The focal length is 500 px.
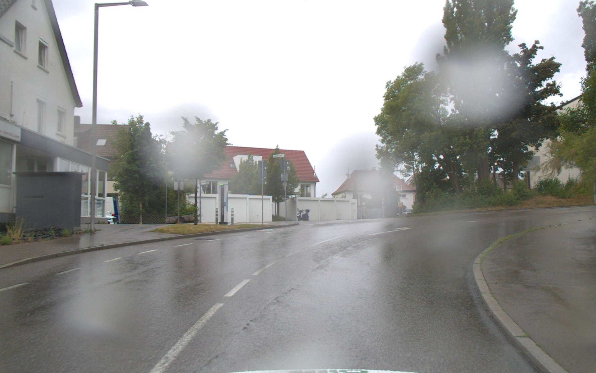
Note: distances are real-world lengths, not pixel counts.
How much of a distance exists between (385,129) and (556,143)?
32754mm

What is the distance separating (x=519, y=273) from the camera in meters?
8.47

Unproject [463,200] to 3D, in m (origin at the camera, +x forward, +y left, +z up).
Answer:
(40.61, -13.03, -1.29)

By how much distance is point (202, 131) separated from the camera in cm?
2211

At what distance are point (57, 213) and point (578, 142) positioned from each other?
54.0 feet

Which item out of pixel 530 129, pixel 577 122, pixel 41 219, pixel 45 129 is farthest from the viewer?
pixel 530 129

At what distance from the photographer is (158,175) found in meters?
38.9

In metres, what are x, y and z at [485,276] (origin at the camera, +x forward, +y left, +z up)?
(8.37, -3.04, -1.48)

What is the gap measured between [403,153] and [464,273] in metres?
40.8

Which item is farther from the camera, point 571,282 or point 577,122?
point 577,122

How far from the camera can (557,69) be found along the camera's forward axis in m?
40.3

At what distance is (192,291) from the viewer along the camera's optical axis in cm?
747

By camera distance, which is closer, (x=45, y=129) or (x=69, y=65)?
(x=45, y=129)

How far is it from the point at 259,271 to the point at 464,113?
35607mm

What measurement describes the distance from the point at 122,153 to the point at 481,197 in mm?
30511

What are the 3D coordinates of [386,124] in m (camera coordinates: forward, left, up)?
(47.44, -7.86, 5.34)

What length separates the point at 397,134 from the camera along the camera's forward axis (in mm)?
45678

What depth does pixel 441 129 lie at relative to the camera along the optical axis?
41.2m

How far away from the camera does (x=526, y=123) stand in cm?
4015

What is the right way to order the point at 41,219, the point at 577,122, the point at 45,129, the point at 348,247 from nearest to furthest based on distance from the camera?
the point at 348,247 → the point at 577,122 → the point at 41,219 → the point at 45,129

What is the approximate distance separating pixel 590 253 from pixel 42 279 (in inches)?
420

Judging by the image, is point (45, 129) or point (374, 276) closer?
point (374, 276)

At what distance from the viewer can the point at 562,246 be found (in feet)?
39.4
